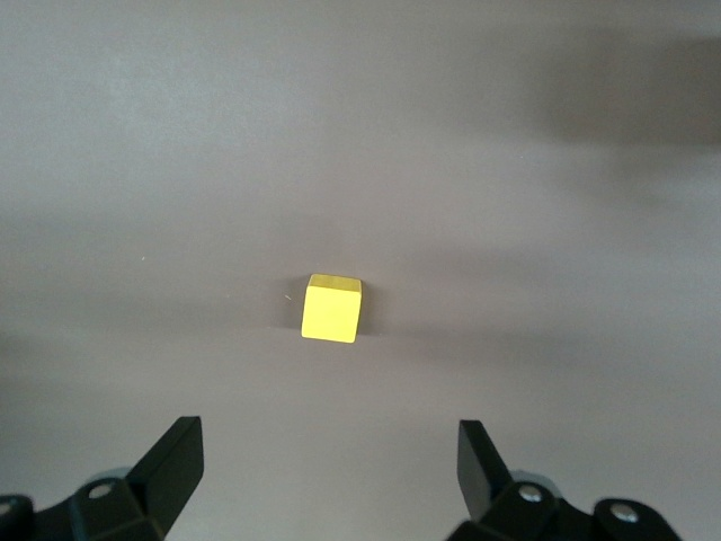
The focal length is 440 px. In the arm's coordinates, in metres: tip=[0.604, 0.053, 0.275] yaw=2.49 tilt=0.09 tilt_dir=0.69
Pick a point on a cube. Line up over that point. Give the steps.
Cube: pixel (332, 308)
Going straight down, the gripper lands at: (354, 282)
Error right in the image ≈ -0.020 m
Error up in the image ≈ -0.019 m
Image right, in the arm's axes = (cos(yaw), sin(yaw)) = (cos(2.49), sin(2.49)) = (-0.795, 0.606)
Image up, in the arm's axes = (-sin(yaw), cos(yaw)) = (-0.606, -0.795)
Move = error right · image right + error up · image up = -0.020 · (-0.795, 0.606) + (-0.019) · (-0.606, -0.795) = (0.027, 0.003) m
Goal = tip + move = (0.604, 0.053) + (0.027, 0.003) = (0.631, 0.056) m
Distance to move = √(0.027² + 0.003²) = 0.027 m
Already lined up (within 0.02 m)? 0.027 ≥ 0.02, so no
